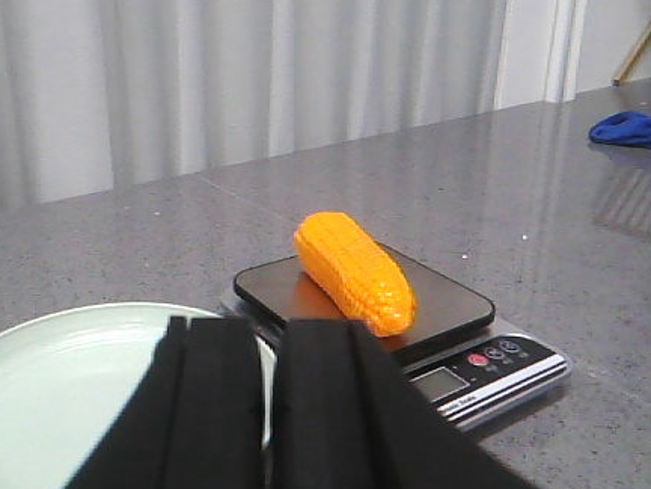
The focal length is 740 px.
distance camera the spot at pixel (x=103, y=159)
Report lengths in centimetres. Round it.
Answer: I'd say 78 cm.
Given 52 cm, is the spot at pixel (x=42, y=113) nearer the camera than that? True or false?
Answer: false
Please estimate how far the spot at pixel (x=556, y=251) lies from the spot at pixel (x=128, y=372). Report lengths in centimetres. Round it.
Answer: ~39 cm
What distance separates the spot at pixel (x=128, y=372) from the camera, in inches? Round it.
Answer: Looks like 18 in.
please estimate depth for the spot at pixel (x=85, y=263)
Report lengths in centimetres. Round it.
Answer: Maybe 63 cm.
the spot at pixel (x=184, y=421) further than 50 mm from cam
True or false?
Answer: true
